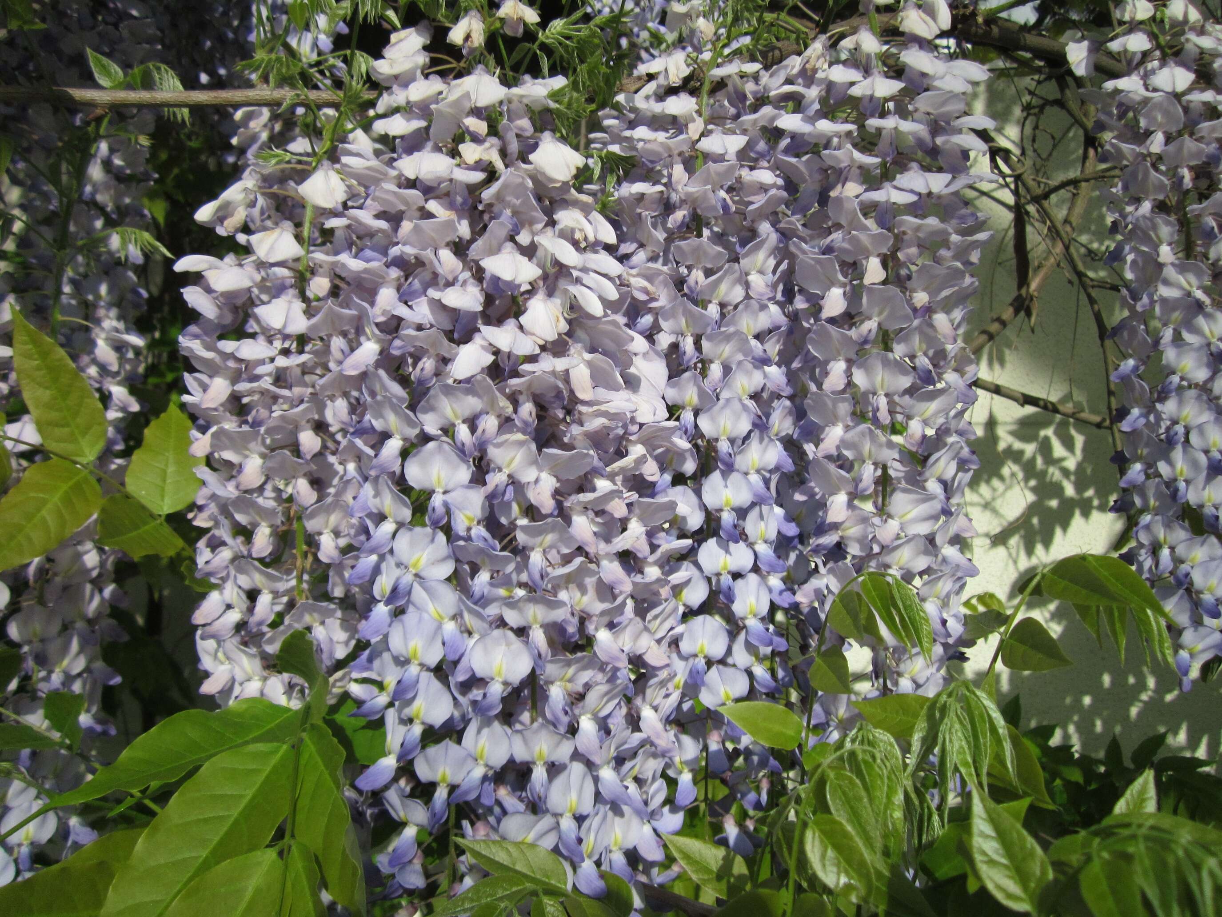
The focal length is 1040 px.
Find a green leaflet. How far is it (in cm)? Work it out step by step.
Position in the image: (187, 746)
Endpoints: (45, 807), (297, 712)
Apparent size = sqrt((297 - 45)**2 + (807 - 712)**2) = 269 px
True size ~ 6.9 cm
Distance from the camera = focal length * true size / apparent size = 1040 * 6.9 / 269 = 26.7 cm
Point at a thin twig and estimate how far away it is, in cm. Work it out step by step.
Position in the image: (1044, 264)
Endpoints: (978, 352), (1095, 154)
Apparent size = sqrt((1095 - 978)**2 + (352 - 154)**2) = 230 px
True size ~ 9.9 cm
Distance from the camera = focal length * true size / apparent size = 1040 * 9.9 / 230 = 44.8 cm
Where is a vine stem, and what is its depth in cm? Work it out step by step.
Position in the image: (1013, 620)
Endpoints: (985, 678), (1040, 569)
Apparent size = sqrt((1040 - 985)**2 + (678 - 569)**2) = 122 px
True size ~ 3.5 cm
Distance from the camera = focal length * true size / apparent size = 1040 * 3.5 / 122 = 29.8 cm
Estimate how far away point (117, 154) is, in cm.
45.3
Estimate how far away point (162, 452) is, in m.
0.371
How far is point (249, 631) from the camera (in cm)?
32.2
